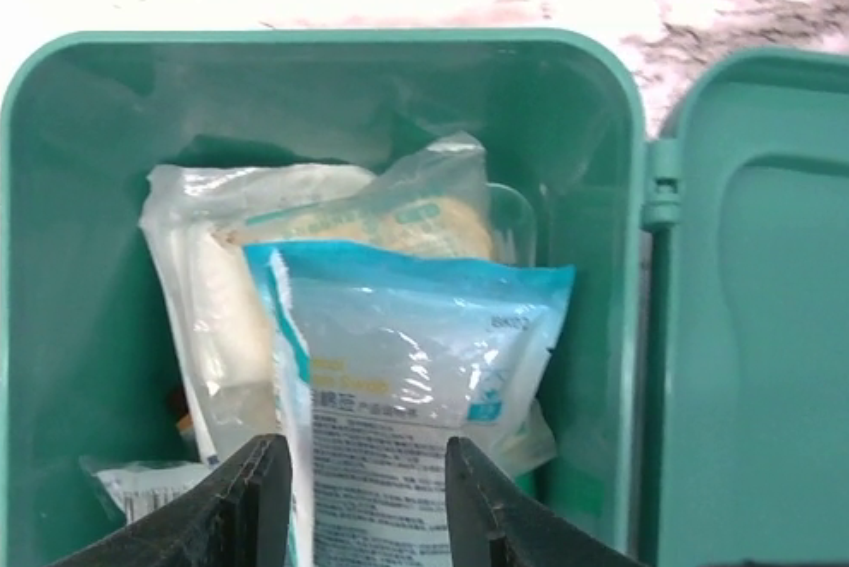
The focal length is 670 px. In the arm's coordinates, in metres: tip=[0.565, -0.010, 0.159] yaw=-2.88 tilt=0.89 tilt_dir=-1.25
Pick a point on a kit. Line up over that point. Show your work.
Kit: at (26, 206)
Spot straight below the gripper: (385, 433)
Gap right in the image ≈ -0.090 m
Gap up in the image ≈ 0.063 m
Image right, in the arm's axes = (cos(yaw), sin(yaw)) = (cos(-2.88), sin(-2.88)) = (-0.966, -0.259)
Image up, in the arm's axes = (-sin(yaw), cos(yaw)) = (0.259, -0.966)
Move = gap right · image right + gap up · image up = -0.090 · (-0.966, -0.259) + 0.063 · (0.259, -0.966) = (0.103, -0.038) m
Goal = tip + move = (0.565, -0.010) + (0.103, -0.038) = (0.668, -0.048) m
Distance to move = √(0.103² + (-0.038)²) = 0.110 m
Lined up before the move (within 0.02 m)? 0.110 ≥ 0.02, so no
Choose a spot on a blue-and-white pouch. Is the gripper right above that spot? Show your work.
Blue-and-white pouch: at (404, 393)
Spot straight below the gripper: (385, 433)
Gap right in the image ≈ 0.007 m
Gap up in the image ≈ 0.013 m
Image right, in the arm's axes = (cos(yaw), sin(yaw)) = (cos(-2.88), sin(-2.88)) = (-0.966, -0.259)
Image up, in the arm's axes = (-sin(yaw), cos(yaw)) = (0.259, -0.966)
Move = gap right · image right + gap up · image up = 0.007 · (-0.966, -0.259) + 0.013 · (0.259, -0.966) = (-0.003, -0.014) m
Goal = tip + move = (0.565, -0.010) + (-0.003, -0.014) = (0.562, -0.024) m
Distance to move = √((-0.003)² + (-0.014)²) = 0.014 m
Lined up (within 0.02 m)? 0.014 < 0.02, so yes
